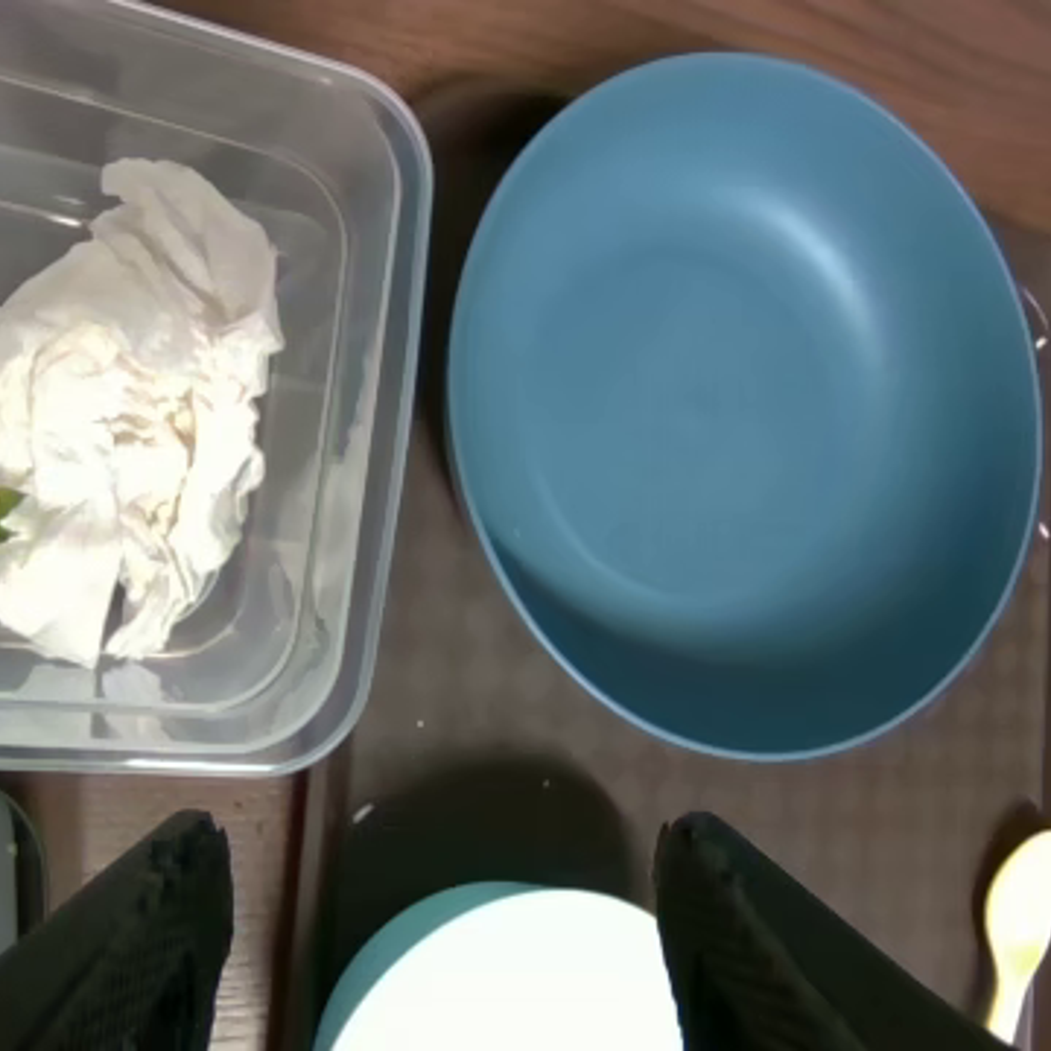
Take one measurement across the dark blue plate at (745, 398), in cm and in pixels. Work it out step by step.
True span ≈ 20.1 cm
Edges: (745, 56), (745, 754)
Apparent span = 754 - 56 = 698 px
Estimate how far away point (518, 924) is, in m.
0.242
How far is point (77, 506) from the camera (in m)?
0.208
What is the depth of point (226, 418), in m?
0.222
